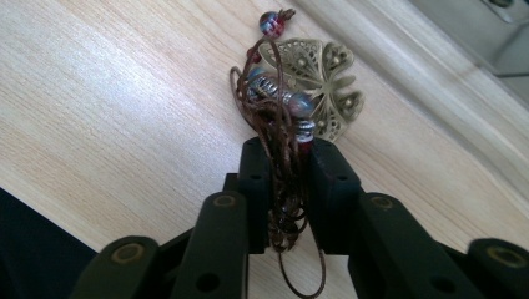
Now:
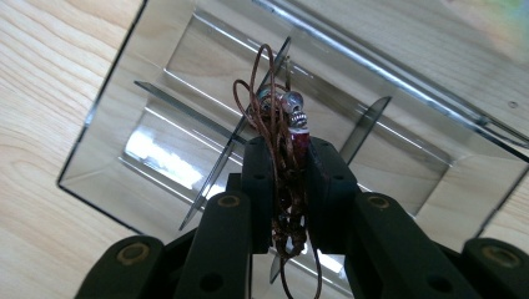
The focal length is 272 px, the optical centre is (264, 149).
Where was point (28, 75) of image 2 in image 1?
out of view
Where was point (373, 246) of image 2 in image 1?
on the gripper
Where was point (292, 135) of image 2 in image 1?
moved
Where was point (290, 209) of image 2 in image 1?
moved
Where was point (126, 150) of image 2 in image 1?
out of view
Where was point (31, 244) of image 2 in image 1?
[73, 16]
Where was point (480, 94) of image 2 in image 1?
out of view
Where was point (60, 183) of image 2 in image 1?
out of view
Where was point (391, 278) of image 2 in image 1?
on the gripper
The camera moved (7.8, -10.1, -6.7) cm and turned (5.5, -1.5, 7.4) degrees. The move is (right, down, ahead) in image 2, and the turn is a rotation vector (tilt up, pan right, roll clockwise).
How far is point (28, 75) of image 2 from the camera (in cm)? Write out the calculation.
Same point in image 1: out of view, so can't triangulate
Depth ≈ 17.2 cm
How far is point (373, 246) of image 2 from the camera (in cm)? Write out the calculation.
Same point in image 1: it moves with the camera, so can't triangulate
Depth ≈ 6.0 cm
